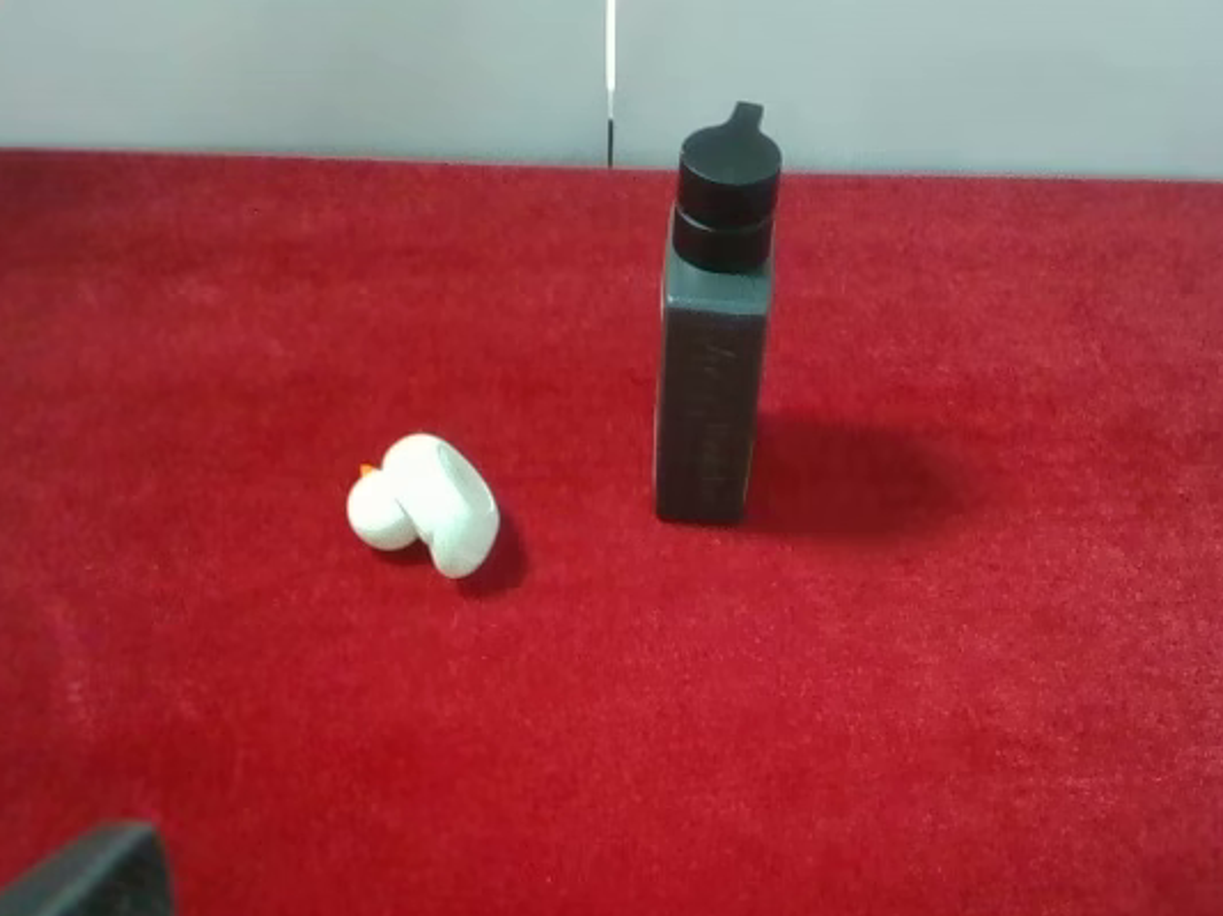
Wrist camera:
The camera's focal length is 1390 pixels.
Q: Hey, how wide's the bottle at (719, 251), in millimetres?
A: 33 mm wide.
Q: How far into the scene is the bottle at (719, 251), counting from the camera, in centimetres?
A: Approximately 44.4 cm.
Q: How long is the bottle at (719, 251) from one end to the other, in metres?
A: About 0.144 m.
